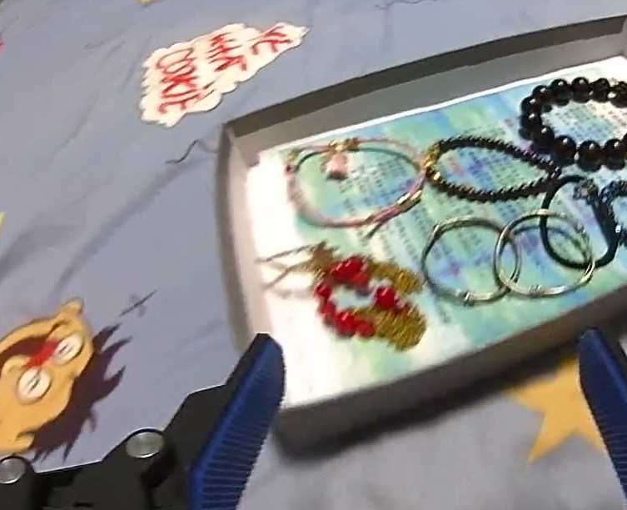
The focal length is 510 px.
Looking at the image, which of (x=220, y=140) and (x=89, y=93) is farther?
(x=89, y=93)

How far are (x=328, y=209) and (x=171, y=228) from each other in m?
0.09

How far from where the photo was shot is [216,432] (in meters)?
0.08

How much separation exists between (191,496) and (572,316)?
5.69 inches

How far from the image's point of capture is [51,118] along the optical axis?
15.92 inches

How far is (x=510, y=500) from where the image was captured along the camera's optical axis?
0.16 metres

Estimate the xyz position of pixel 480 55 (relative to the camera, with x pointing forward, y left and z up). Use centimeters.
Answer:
(29.4, -10.2, 12.6)

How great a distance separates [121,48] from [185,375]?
1.299 feet

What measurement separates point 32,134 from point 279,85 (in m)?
0.23

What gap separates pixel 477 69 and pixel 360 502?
0.26 metres

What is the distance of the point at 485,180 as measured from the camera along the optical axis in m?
0.26

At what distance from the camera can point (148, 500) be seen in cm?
6.9

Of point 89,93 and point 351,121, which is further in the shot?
point 89,93

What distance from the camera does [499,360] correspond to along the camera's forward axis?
172mm

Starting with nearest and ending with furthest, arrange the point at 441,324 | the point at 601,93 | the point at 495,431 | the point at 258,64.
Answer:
the point at 495,431
the point at 441,324
the point at 601,93
the point at 258,64

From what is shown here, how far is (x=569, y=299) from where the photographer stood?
200mm

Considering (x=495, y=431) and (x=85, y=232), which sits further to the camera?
(x=85, y=232)

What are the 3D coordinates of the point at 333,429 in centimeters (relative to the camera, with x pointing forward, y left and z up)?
(18.1, -0.5, -6.4)

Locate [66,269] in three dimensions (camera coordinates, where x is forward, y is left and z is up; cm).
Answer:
(28.6, 15.1, -1.1)

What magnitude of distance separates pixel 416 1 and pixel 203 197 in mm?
283

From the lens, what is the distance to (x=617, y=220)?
0.22 meters

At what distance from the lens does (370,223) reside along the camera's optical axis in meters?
0.26

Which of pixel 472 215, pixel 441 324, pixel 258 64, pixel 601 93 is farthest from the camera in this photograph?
pixel 258 64
